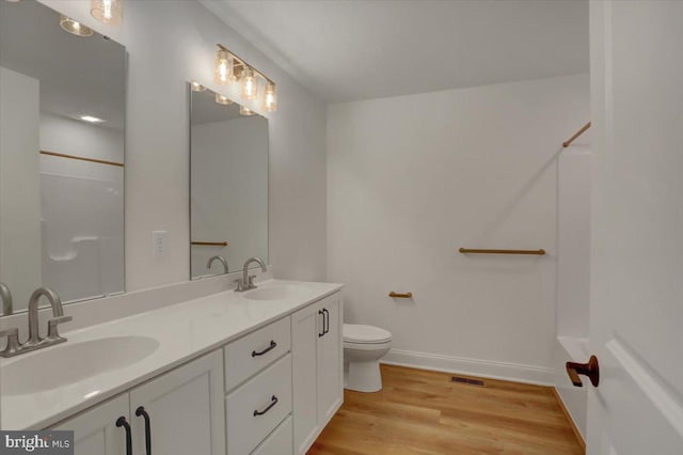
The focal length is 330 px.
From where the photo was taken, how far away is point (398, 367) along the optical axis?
2.99m

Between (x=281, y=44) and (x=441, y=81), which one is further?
(x=441, y=81)

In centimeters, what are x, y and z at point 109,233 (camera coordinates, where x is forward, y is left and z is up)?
(133, 93, -2)

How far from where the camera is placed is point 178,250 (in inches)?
64.7

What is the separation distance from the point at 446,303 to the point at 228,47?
2532mm

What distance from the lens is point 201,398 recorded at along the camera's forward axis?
41.6 inches

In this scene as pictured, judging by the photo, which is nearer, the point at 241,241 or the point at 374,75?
the point at 241,241

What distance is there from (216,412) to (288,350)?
0.50 meters

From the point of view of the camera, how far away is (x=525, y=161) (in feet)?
8.85

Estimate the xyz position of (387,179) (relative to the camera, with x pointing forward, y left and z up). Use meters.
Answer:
(3.09, -0.43, 0.44)

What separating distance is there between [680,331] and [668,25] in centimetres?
36

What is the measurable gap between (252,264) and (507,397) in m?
2.07

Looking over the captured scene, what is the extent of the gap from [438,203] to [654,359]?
2.58 metres

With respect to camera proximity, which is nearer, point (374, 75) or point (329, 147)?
point (374, 75)

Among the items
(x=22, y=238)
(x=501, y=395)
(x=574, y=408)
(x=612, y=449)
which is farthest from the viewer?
(x=501, y=395)

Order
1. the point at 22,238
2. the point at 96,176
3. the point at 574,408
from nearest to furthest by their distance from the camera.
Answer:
the point at 22,238 < the point at 96,176 < the point at 574,408

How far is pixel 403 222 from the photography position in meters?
3.04

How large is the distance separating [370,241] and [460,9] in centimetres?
192

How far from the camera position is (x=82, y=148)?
1259 millimetres

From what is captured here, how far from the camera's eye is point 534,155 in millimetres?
2674

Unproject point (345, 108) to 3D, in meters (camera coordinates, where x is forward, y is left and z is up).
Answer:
(3.22, -0.04, 1.14)

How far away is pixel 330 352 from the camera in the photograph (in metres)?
2.05

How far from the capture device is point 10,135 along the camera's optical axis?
3.49ft
